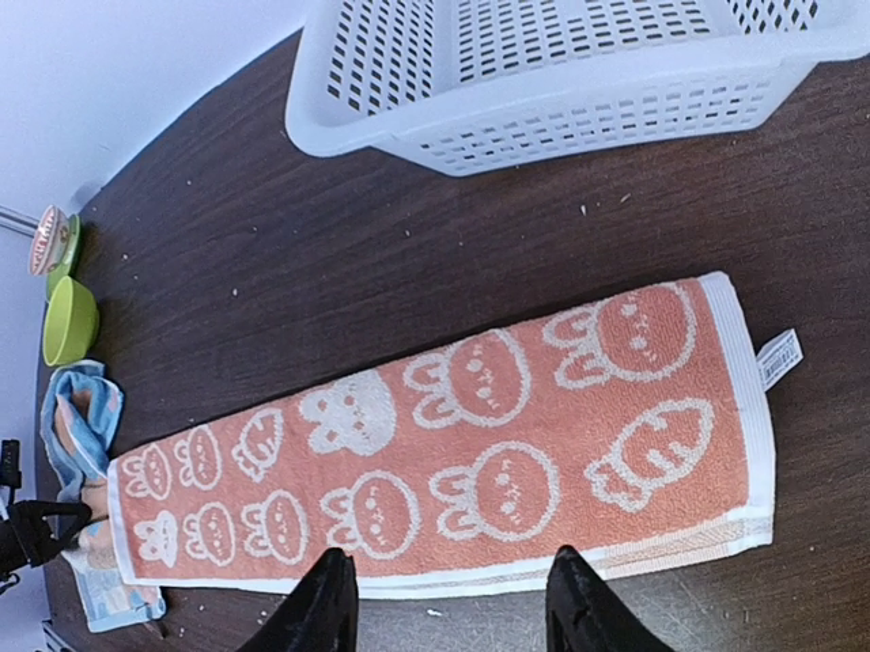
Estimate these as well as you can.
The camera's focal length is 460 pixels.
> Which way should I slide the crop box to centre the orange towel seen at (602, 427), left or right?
right
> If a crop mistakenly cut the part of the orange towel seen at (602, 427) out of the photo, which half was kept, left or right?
left
